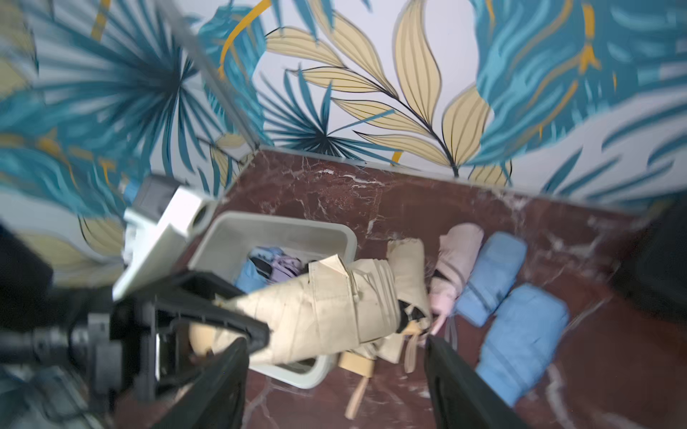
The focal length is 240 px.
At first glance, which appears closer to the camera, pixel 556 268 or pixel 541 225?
pixel 556 268

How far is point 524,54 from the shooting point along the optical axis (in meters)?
0.365

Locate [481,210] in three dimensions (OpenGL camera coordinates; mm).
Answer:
(304, 1, -511)

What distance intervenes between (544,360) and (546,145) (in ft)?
1.126

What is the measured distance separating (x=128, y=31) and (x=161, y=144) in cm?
23.0

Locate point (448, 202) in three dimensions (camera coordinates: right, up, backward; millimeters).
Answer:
(248, 19, -541)

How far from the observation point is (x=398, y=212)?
0.557 meters

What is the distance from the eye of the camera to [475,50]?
38.9cm

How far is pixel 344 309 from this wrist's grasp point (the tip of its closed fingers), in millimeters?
80

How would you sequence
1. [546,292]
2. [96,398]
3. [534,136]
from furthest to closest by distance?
1. [534,136]
2. [546,292]
3. [96,398]

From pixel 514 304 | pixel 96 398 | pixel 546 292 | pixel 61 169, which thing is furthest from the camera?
pixel 61 169

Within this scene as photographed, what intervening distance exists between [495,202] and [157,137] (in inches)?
32.28

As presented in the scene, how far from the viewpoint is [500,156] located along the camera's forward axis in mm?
505

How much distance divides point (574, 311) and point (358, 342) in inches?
16.45

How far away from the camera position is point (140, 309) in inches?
6.42

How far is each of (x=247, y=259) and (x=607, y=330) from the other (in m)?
0.625

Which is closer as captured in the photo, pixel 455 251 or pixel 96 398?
pixel 96 398

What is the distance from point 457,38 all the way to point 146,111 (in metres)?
0.687

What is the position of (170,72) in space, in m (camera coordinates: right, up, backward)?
(-0.426, 0.329, -0.612)

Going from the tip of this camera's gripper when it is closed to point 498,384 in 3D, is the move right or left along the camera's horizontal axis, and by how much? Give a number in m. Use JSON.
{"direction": "right", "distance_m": 0.225}

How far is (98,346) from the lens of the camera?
0.146m

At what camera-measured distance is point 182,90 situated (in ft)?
2.120

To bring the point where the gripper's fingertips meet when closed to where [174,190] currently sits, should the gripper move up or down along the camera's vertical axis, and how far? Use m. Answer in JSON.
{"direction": "up", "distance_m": 0.065}

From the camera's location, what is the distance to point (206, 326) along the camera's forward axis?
0.561 ft

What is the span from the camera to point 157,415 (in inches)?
17.61

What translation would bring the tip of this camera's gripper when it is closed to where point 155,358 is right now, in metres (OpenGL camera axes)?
(-0.120, -0.039, -0.063)

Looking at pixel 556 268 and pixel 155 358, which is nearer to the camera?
pixel 155 358
